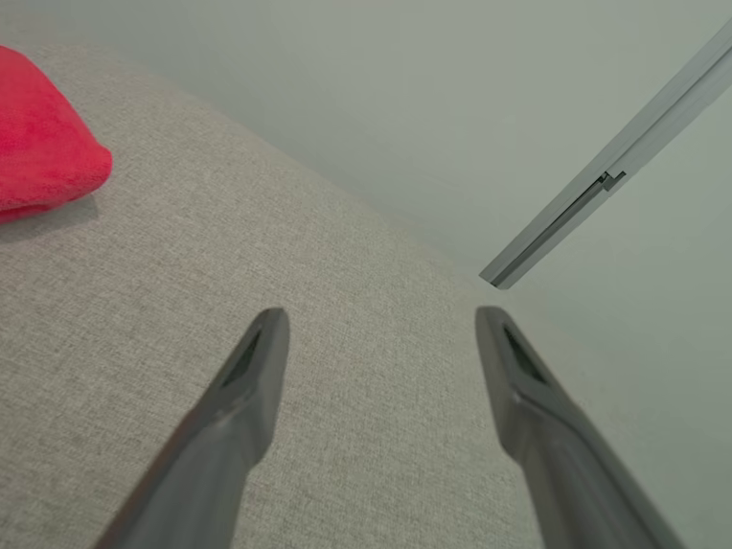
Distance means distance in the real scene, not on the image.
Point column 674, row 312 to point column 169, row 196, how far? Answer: About 31.4 in apart.
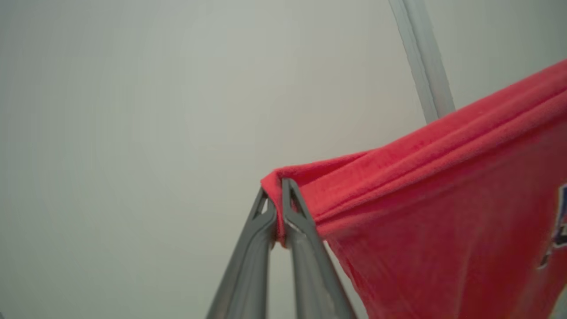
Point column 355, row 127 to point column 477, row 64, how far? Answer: About 10.0 in apart.
